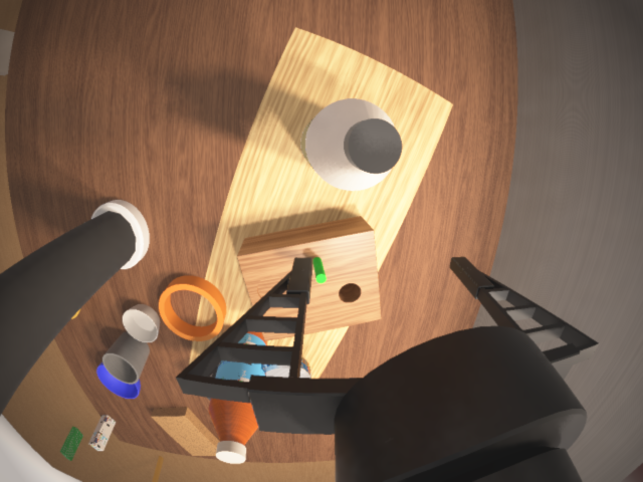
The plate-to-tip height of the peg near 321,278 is 3.9 cm.
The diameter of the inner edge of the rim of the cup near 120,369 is 5.9 cm.
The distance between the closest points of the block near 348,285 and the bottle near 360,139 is 5.7 cm.
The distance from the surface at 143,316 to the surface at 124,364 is 10.5 cm.
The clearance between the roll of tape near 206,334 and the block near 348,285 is 5.1 cm.
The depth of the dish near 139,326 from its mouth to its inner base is 2.2 cm.
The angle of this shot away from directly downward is 21 deg.
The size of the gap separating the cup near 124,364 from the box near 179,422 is 13.4 cm.
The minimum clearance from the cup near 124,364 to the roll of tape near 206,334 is 8.3 cm.
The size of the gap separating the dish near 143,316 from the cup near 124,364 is 1.4 cm.
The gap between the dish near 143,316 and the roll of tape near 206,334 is 1.8 cm.
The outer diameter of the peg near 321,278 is 0.9 cm.
